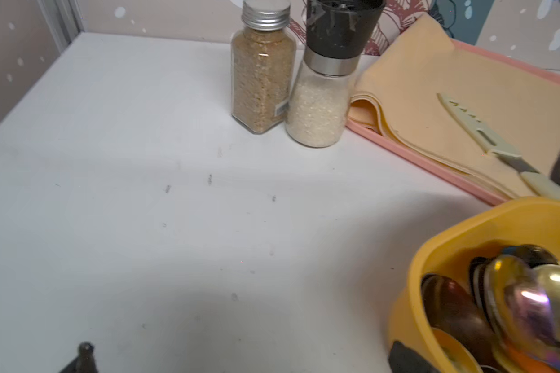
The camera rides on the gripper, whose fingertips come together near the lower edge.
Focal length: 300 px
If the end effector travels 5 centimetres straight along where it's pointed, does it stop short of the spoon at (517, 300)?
Yes.

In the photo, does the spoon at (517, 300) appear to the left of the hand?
No.

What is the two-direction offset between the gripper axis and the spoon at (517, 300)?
16.9 centimetres to the right / 5.3 centimetres down.

